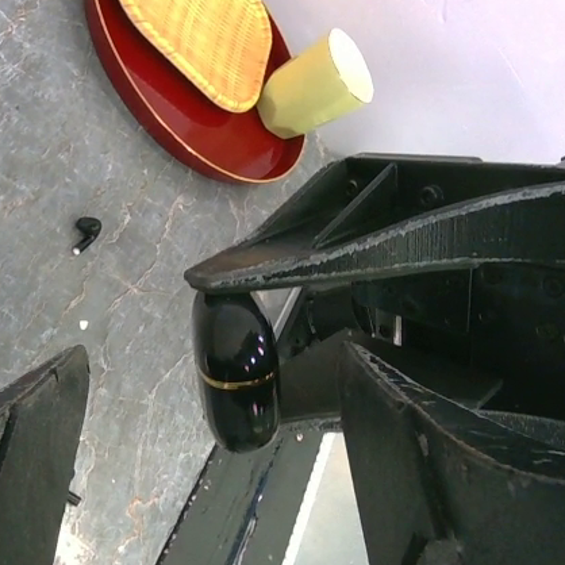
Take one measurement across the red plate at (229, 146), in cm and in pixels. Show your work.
True size ≈ 24.9 cm
Opposite edges: (85, 8), (276, 180)
Size in pixels = √((276 − 85)² + (180 − 8)²) = 257 px
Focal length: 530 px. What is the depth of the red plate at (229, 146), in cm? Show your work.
Depth = focal length × true size / size in pixels = 530 × 24.9 / 257 = 51.4 cm
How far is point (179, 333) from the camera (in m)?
0.442
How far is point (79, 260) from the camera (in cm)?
39.1
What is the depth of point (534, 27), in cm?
58.4
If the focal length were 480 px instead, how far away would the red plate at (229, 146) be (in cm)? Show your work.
Depth = focal length × true size / size in pixels = 480 × 24.9 / 257 = 46.5 cm
